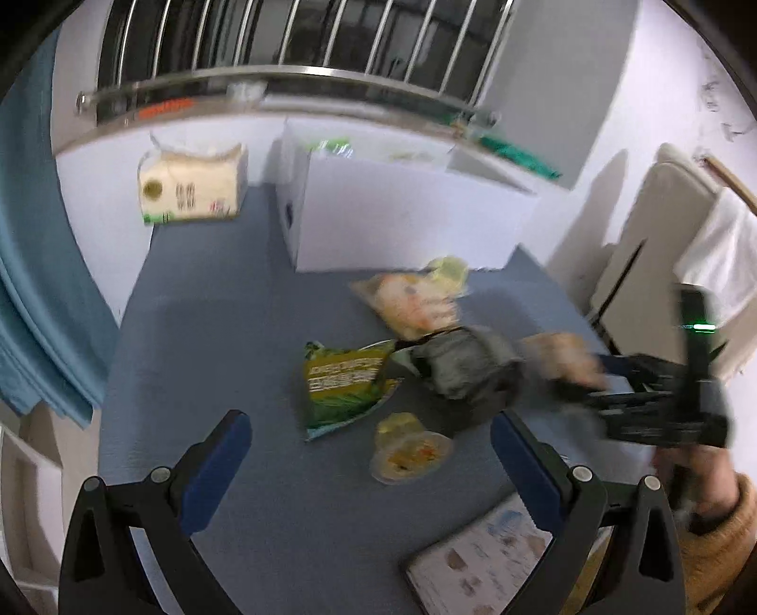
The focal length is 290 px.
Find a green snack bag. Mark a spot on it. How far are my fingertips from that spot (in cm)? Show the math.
Where the fingertips would meet: pixel (372, 403), depth ~ 13.1 cm
Green snack bag: pixel (341, 383), depth ~ 17.1 cm
Forward = object depth - fingertip depth = 17.1 - 13.1 = 4.0 cm
Right of the fingertips ~ -1.9 cm
Down from the fingertips ~ -0.1 cm
Straight-line distance = sqrt(forward**2 + right**2 + down**2) = sqrt(4.0**2 + (-1.9)**2 + (-0.1)**2) = 4.4 cm
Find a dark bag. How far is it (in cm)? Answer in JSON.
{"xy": [466, 374], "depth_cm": 17.2}
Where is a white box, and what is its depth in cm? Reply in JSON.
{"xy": [407, 223], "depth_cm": 26.1}
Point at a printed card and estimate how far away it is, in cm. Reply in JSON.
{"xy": [478, 563], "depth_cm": 12.1}
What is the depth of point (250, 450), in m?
0.15
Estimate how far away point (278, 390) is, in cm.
18.5
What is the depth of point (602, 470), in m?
0.18
